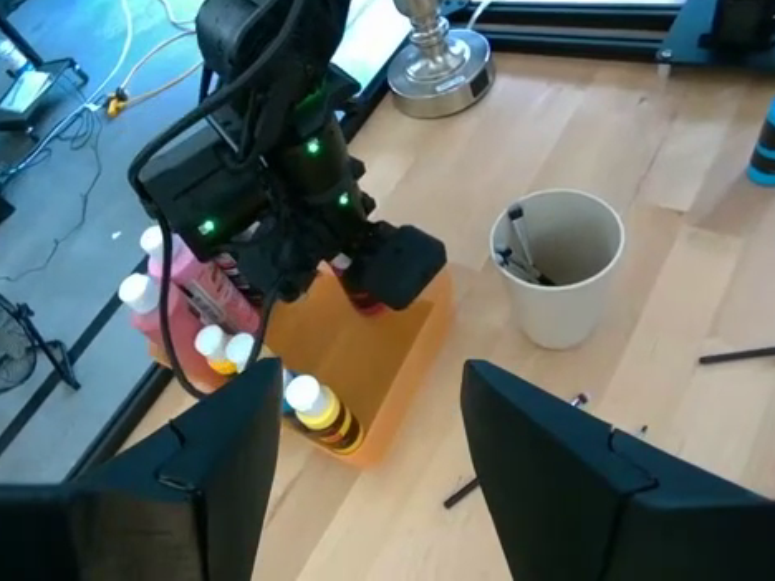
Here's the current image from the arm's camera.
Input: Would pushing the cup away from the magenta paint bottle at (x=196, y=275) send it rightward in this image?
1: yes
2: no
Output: 1
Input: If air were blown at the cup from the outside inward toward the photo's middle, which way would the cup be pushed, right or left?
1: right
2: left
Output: 2
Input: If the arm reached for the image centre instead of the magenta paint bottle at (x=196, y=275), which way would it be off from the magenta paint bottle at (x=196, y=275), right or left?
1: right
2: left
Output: 1
